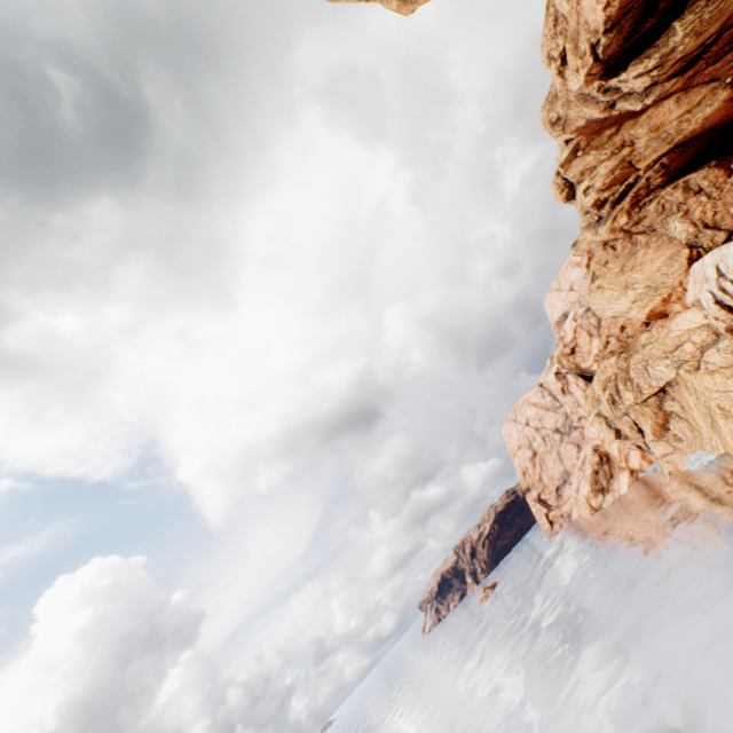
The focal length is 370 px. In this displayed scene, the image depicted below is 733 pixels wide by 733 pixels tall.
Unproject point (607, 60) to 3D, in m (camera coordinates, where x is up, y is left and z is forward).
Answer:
(19.91, -15.66, 23.81)

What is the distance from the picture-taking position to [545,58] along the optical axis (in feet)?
95.7

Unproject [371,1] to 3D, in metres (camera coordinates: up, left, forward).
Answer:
(27.62, -0.39, 27.75)

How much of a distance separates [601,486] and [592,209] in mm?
49638

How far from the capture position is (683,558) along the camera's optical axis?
97.3 feet

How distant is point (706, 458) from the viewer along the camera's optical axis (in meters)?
41.5

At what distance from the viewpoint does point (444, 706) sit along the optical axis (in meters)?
54.8

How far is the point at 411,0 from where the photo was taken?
85.3ft

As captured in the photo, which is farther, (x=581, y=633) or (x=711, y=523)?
(x=581, y=633)

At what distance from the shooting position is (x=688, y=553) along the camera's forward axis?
2947 cm

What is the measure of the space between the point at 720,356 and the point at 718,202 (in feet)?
54.1

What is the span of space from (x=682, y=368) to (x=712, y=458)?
10906 mm

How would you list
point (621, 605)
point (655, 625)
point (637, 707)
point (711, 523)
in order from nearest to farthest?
1. point (637, 707)
2. point (655, 625)
3. point (711, 523)
4. point (621, 605)

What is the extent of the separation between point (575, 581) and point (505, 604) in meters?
32.5

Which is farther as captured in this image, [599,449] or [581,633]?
[599,449]

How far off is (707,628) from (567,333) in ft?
205

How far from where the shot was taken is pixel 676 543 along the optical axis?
107 feet

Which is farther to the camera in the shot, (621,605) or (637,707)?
(621,605)

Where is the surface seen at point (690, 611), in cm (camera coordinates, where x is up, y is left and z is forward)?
(-1596, -2112, 2392)

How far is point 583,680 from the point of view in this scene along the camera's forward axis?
28203mm

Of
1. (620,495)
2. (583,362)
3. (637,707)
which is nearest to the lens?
(637,707)

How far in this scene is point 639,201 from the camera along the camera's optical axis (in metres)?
40.1

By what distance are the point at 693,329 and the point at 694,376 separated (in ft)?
22.8
